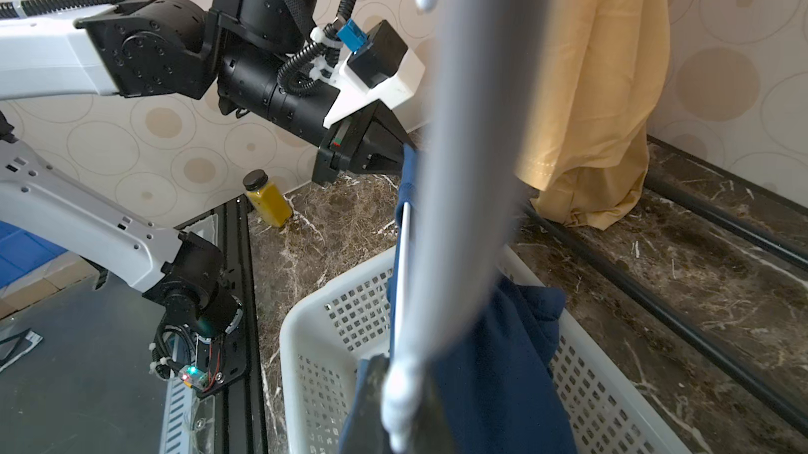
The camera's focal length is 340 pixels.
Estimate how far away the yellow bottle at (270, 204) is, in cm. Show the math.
Actual size ≈ 11.1 cm
Endpoints: (249, 173), (283, 223)
Size in the image = √((283 − 249)² + (223 − 173)²) = 60 px
Depth = focal length × actual size / size in the image = 340 × 11.1 / 60 = 62.9 cm
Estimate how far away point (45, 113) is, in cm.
56.0
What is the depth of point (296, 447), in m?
0.283
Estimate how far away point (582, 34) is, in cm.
18.7
